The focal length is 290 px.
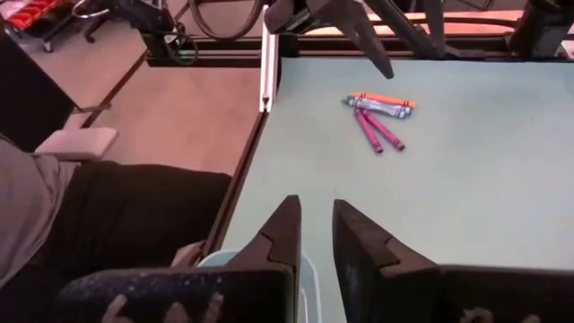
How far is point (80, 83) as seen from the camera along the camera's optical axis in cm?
197.9

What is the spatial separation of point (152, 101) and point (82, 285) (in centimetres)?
201.9

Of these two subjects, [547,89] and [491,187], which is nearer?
[491,187]

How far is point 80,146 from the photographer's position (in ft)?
2.293

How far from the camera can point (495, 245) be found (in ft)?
0.906

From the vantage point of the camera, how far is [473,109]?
15.06 inches

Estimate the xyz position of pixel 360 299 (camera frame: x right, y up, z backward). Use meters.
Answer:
(0.018, -0.034, -0.072)

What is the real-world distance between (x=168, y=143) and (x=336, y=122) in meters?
1.376

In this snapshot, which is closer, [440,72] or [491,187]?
[491,187]

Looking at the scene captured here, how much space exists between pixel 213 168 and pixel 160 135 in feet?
1.480

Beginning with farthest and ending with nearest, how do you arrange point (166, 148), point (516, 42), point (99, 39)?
point (99, 39), point (166, 148), point (516, 42)

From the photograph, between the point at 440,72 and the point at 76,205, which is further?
the point at 76,205

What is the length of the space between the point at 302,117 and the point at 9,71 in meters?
1.750

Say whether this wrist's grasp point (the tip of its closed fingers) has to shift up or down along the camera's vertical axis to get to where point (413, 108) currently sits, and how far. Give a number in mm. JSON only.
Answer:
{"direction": "up", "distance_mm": 93}

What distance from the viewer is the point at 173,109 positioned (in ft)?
5.735

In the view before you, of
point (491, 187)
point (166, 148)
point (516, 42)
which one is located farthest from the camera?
point (166, 148)

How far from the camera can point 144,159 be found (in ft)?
4.994

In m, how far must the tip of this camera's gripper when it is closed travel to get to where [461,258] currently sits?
0.235

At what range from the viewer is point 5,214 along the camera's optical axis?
1.538ft

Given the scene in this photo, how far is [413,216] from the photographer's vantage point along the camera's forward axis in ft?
1.007

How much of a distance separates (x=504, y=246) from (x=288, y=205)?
27.9 centimetres

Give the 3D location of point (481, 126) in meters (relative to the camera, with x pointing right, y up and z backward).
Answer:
(0.242, 0.047, -0.365)

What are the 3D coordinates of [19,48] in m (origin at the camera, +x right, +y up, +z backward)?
(-1.396, 0.592, -1.479)

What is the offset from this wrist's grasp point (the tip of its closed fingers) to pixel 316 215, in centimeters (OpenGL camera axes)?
(1.8, -4.0, -21.6)

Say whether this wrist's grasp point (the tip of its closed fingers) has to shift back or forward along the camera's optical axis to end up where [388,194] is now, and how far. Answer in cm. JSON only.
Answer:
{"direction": "forward", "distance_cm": 21.7}

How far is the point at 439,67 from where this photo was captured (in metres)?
0.445

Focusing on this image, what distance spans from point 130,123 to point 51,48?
4.531 feet
